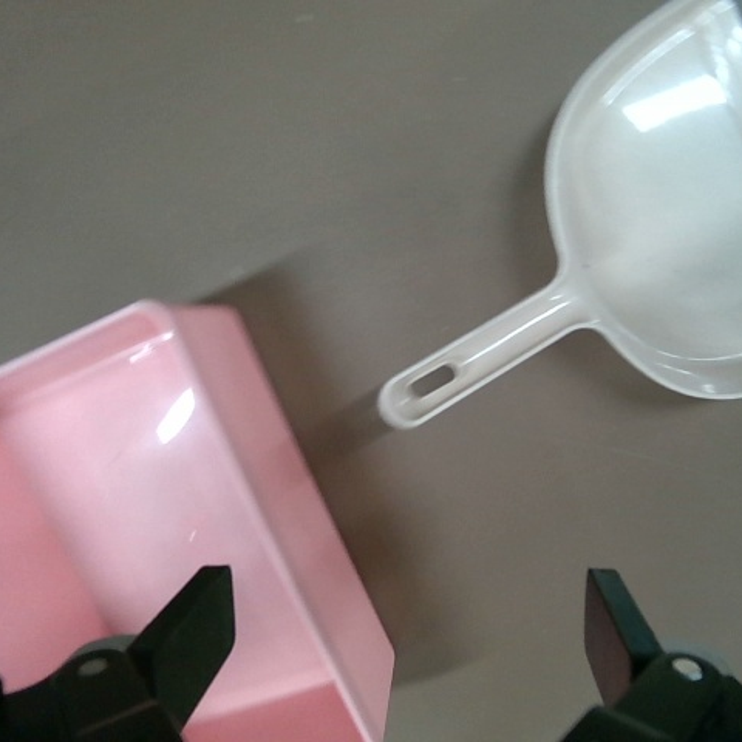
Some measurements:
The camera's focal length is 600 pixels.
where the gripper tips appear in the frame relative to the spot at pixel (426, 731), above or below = above
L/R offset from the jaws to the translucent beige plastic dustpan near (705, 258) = right: 17.5cm
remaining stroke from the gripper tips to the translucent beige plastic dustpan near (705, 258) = 22.9cm
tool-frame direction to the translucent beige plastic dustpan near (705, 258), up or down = up
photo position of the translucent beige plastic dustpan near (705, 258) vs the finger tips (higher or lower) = higher
